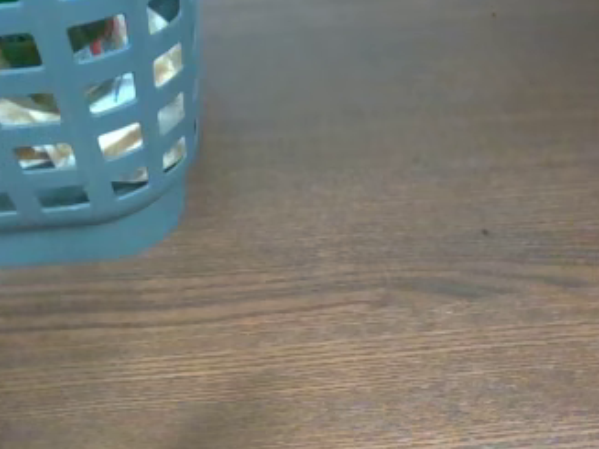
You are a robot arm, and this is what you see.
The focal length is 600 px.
In this image, the depth of point <130, 332> is roughly 26.1cm.
Along the optical axis, point <497, 162> lies beyond point <350, 435> by 12.1cm.
The distance of point <497, 162> from point <350, 435> is about 19.4cm.
